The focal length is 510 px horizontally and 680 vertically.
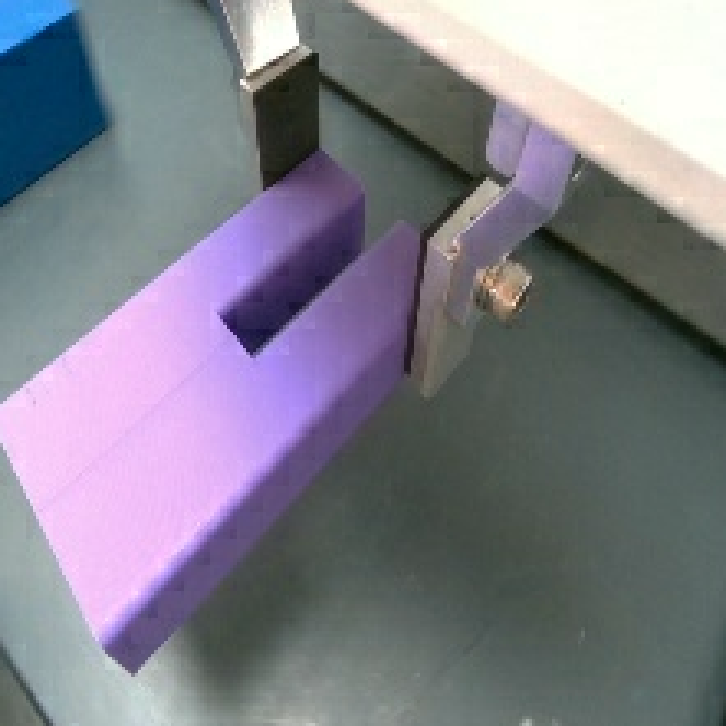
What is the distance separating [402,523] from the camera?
0.193 m

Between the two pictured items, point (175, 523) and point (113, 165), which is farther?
point (113, 165)

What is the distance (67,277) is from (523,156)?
8.34 inches

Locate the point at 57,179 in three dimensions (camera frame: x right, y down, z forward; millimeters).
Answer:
(-160, -72, 259)

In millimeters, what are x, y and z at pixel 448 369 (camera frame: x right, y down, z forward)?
(22, 1, 137)

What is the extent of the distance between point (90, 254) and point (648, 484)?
256mm

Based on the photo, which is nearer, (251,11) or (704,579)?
(251,11)

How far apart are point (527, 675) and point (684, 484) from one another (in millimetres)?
91

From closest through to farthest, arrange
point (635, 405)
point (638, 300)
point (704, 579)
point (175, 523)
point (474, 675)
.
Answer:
point (175, 523)
point (474, 675)
point (704, 579)
point (635, 405)
point (638, 300)

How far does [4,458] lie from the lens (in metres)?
0.191

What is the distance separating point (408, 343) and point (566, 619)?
104 millimetres

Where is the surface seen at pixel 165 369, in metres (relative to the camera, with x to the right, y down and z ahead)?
(-0.047, 0.001, 0.119)

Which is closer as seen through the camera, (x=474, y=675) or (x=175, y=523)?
(x=175, y=523)

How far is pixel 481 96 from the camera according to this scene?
26.0cm

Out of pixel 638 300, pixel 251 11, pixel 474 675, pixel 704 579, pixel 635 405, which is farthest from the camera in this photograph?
pixel 638 300

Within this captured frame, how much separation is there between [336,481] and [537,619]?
0.080 meters

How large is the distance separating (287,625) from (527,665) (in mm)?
82

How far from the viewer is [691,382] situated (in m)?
0.230

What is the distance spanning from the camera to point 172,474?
4.26 inches

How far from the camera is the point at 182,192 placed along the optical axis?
0.852 ft

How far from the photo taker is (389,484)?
0.199m

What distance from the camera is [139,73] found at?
300mm

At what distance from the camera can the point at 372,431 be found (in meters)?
0.208
